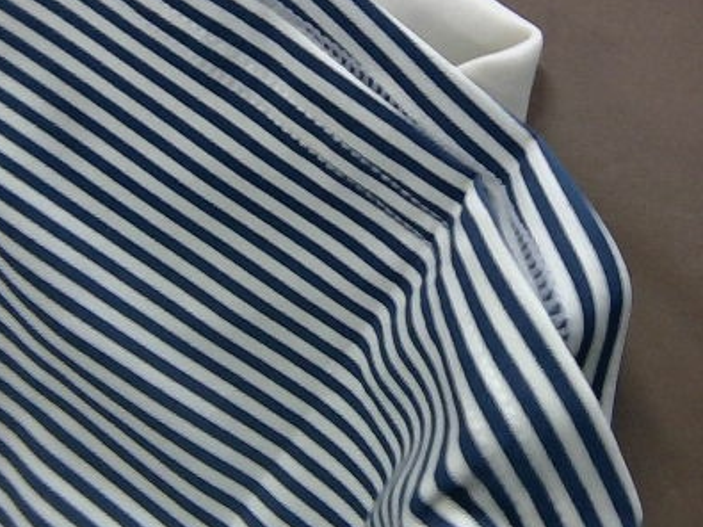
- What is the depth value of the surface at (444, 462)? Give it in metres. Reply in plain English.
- The camera sees the surface at (444, 462) at a depth of 0.176m.
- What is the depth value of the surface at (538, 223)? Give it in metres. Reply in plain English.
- The camera sees the surface at (538, 223) at a depth of 0.186m.
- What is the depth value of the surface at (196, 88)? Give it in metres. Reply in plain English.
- The camera sees the surface at (196, 88) at a depth of 0.204m.
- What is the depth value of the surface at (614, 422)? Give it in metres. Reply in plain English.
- The camera sees the surface at (614, 422) at a depth of 0.196m.
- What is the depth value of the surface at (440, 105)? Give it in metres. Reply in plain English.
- The camera sees the surface at (440, 105) at a depth of 0.192m.
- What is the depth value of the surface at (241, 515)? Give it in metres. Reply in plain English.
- The camera sees the surface at (241, 515) at a depth of 0.212m.
